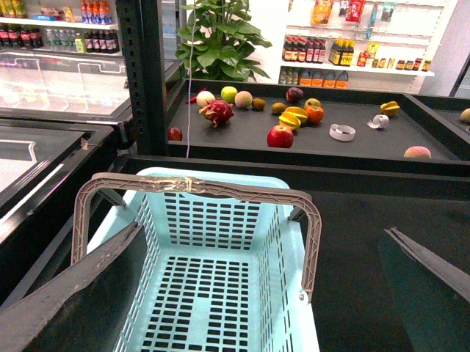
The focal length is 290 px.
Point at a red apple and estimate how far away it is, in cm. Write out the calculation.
Pixel: (280, 136)
Endpoints: (267, 136), (293, 136)
Size in the image = 293 - 267 = 26 px
Real size: about 9.2 cm
Depth = focal length * real size / size in the image = 290 * 9.2 / 26 = 102.6 cm
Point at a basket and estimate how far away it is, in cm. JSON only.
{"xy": [183, 304], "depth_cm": 53.7}
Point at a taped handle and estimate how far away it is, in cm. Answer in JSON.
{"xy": [103, 182], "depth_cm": 33.3}
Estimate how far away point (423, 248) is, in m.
0.085
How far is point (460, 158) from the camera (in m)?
1.131
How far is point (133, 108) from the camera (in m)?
0.776
